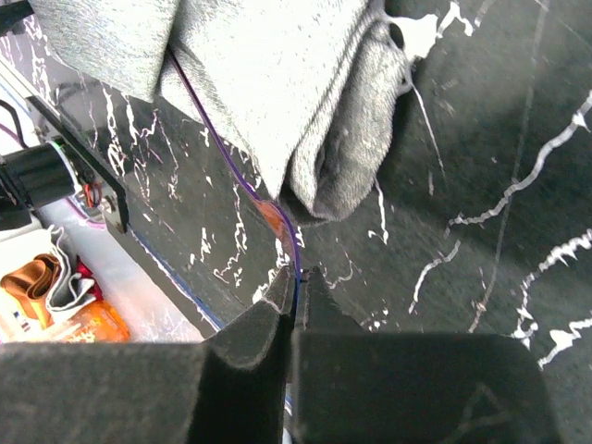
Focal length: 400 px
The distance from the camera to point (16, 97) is 54 centimeters.
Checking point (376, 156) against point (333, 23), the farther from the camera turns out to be point (376, 156).
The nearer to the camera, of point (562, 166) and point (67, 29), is point (562, 166).
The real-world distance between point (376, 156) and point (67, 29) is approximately 20 centimeters.
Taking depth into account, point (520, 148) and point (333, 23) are 7 centimeters apart.
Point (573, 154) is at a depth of 11 centimeters.
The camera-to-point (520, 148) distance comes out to 12 centimeters.
